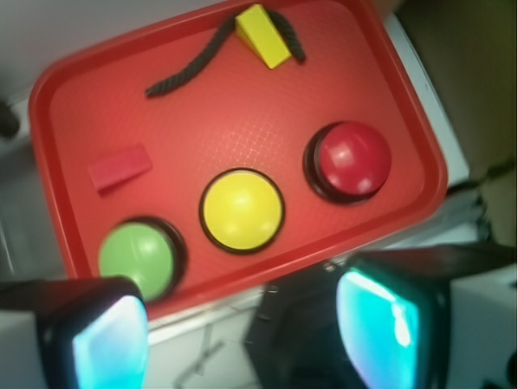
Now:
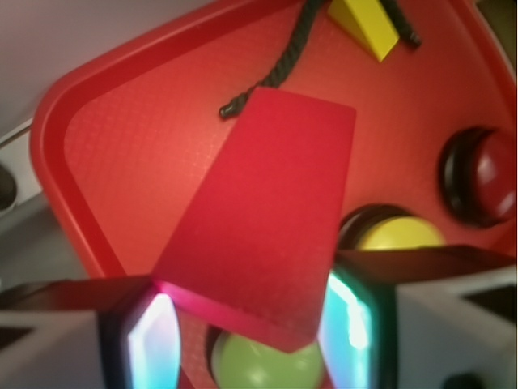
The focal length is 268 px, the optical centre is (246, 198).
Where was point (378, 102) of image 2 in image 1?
[264, 98]
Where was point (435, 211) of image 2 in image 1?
[302, 186]
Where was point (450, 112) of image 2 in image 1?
[328, 111]
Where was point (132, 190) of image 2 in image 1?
[83, 139]
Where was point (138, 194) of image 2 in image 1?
[86, 142]
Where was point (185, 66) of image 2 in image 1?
[132, 63]
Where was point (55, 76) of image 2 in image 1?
[49, 62]
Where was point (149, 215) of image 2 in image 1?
[90, 157]
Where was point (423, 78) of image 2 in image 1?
[307, 83]
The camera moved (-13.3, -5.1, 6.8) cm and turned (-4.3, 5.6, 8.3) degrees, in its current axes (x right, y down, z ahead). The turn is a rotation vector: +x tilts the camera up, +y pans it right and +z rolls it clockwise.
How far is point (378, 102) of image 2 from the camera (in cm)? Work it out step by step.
Match in image 1: (264, 98)
Lens distortion: small
Corrected for the turn = (264, 98) rotated by (4.3, -5.6, -8.3) degrees = (221, 75)
Disparity in x = 221 − 378 = -157 px
Pixels from centre = 221 − 246 = -25 px
Depth = (focal length × move right − pixels from centre × move ahead) ÷ disparity = (268 × (-13.3) − (-25) × 6.8) ÷ (-157) = (-3564.4 − (-170)) ÷ (-157) = -3394.4 ÷ (-157) = 21.6 cm
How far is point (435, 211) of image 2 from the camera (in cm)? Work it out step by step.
Match in image 1: (302, 186)
Lens distortion: too large to triangulate
Depth by eye ≈ 21.7 cm
